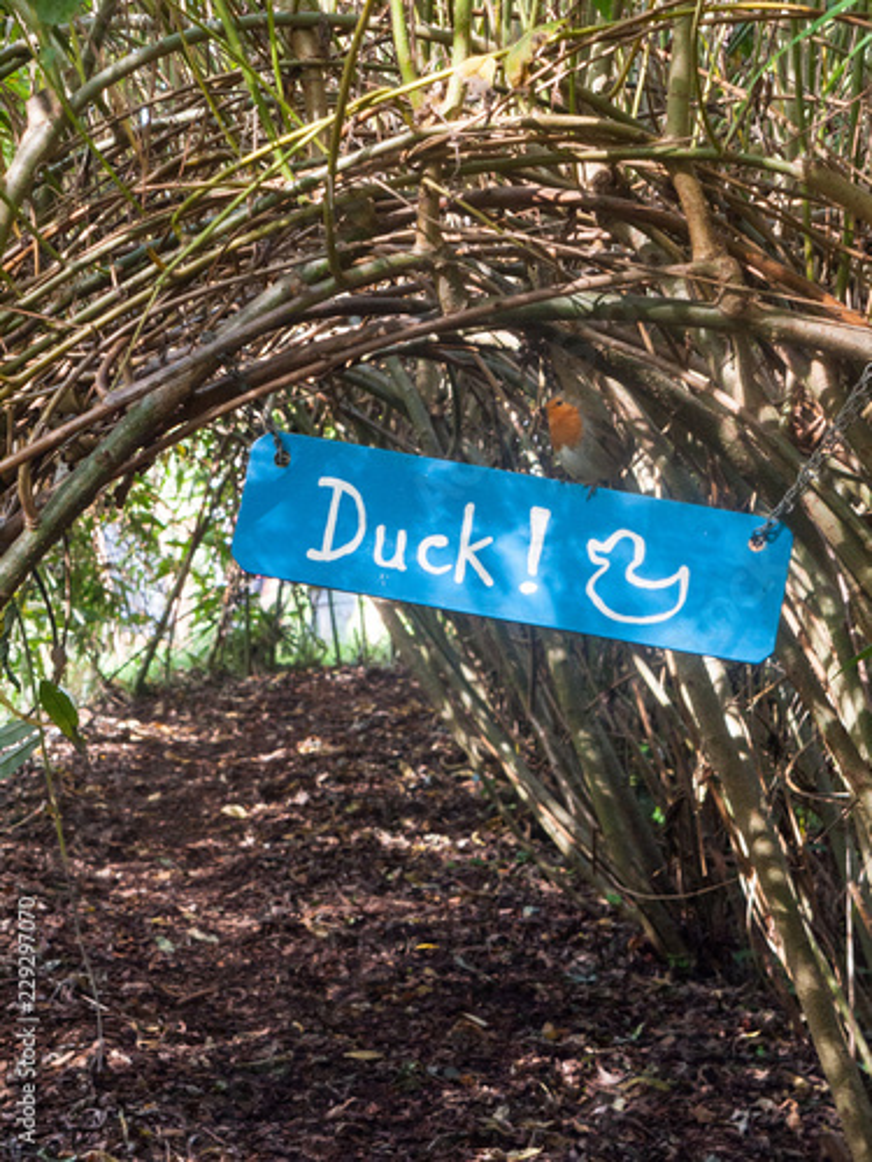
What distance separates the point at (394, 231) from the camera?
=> 137.3 centimetres.
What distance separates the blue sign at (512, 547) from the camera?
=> 129.0 centimetres.
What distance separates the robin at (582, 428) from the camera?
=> 141.7 centimetres.
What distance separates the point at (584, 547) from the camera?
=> 128.8 centimetres.
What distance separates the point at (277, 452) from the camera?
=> 130.3 centimetres.
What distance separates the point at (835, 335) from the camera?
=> 124.5 centimetres.
